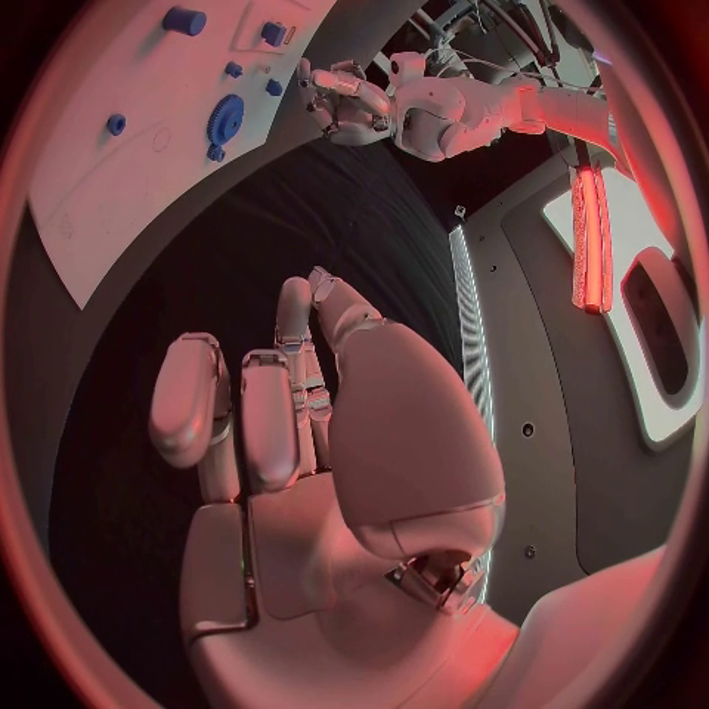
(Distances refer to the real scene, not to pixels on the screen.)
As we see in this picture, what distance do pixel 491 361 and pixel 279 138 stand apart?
1.74 meters

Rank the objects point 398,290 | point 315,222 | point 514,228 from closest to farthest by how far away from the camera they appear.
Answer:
point 315,222, point 398,290, point 514,228

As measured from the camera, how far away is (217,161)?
199mm

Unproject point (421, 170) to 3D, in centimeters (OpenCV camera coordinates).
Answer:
(100.5, -203.3, 219.4)

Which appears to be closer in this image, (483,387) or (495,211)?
(483,387)

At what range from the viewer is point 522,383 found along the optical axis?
1097 millimetres

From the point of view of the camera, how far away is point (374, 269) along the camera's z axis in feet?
3.51

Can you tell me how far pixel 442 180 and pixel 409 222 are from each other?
1.29m

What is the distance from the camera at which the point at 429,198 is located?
2375 mm

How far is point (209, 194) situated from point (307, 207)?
694 mm

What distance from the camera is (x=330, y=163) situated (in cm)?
113.9

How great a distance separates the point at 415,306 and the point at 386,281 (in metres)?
0.28

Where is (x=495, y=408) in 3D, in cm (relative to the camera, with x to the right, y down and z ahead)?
(106.5, 31.3, 119.6)

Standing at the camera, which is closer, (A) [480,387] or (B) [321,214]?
(B) [321,214]

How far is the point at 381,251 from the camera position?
1.19 m

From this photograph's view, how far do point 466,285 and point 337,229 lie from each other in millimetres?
1690

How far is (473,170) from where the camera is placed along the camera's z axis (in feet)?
6.41

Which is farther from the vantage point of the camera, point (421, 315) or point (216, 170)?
point (421, 315)

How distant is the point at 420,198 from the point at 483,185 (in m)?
1.00

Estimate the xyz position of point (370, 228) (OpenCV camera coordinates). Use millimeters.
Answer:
(138, -659, 1194)

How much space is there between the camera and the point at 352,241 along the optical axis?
101.7 centimetres

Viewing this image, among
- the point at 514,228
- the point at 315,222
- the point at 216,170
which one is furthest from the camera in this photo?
the point at 514,228

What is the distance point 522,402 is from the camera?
3.434 ft
